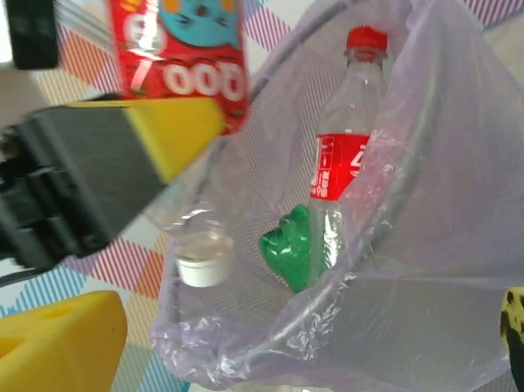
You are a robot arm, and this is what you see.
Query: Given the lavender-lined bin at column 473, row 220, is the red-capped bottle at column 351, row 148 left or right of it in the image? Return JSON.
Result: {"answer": "left"}
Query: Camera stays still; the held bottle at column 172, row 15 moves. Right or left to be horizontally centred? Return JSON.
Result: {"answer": "right"}
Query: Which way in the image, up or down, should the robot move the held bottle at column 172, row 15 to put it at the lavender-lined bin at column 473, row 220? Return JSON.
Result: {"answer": "down"}
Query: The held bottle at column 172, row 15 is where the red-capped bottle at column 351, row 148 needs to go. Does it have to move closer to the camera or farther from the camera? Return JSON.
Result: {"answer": "closer"}
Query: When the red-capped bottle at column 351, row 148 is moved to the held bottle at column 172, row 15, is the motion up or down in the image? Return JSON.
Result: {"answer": "up"}
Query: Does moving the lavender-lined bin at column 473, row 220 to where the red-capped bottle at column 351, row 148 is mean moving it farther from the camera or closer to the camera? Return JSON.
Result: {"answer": "farther"}
